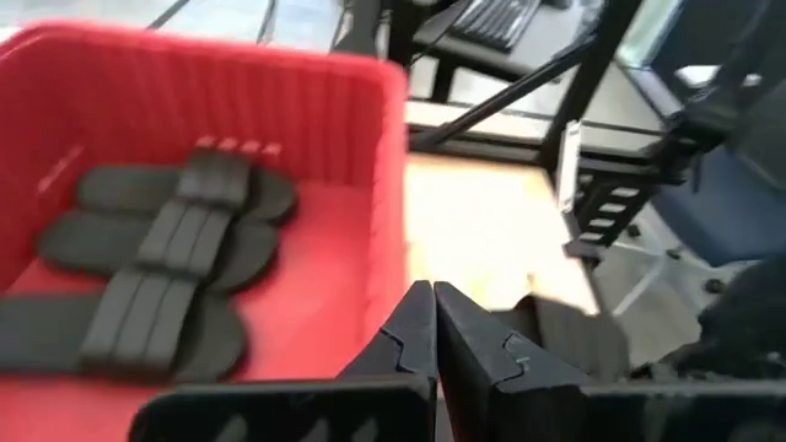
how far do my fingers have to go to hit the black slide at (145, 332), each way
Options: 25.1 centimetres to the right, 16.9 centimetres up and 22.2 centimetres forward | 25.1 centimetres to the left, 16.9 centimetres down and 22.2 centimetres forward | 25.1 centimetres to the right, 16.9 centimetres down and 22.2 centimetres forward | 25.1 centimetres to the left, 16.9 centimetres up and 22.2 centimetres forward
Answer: 25.1 centimetres to the left, 16.9 centimetres down and 22.2 centimetres forward
